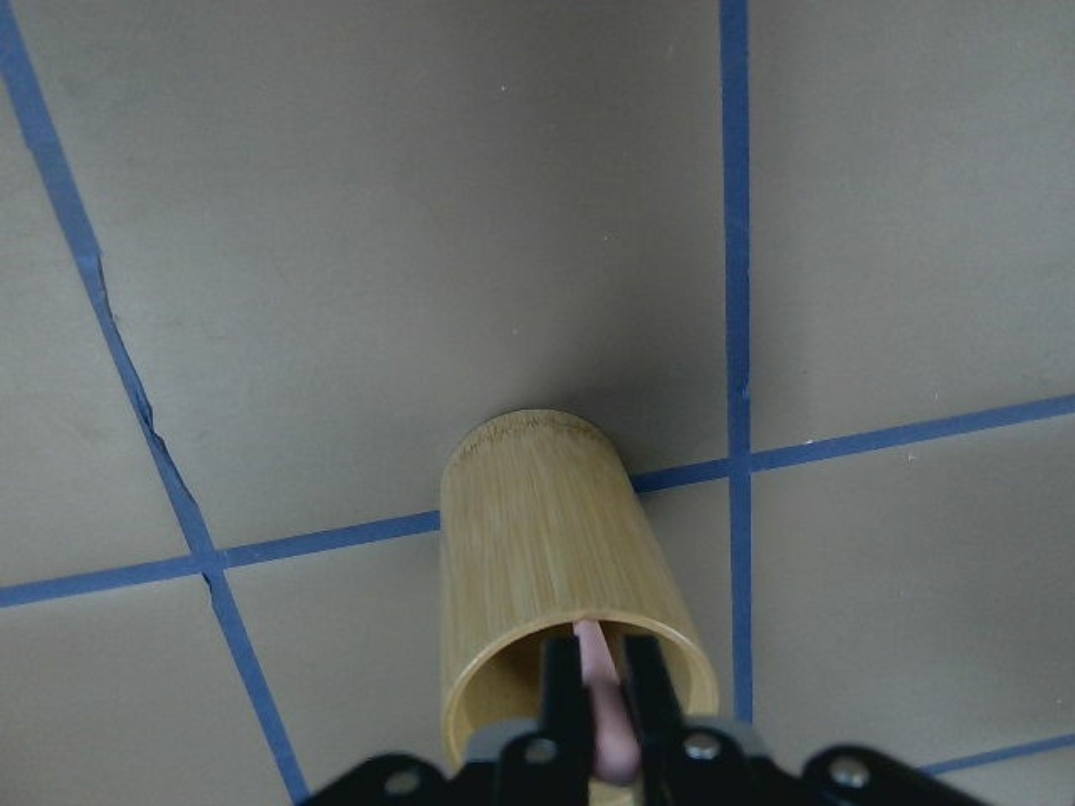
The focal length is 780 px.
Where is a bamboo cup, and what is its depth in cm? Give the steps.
Pixel: (550, 546)
Edges: (442, 597), (661, 552)
Apparent size = √((661 − 442)² + (597 − 552)²) = 224 px
Physical size ≈ 6.9 cm
Distance = focal length × physical size / apparent size = 780 × 6.9 / 224 = 24.0 cm
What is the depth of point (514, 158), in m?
0.28
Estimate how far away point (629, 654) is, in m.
0.15
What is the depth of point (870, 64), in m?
0.28
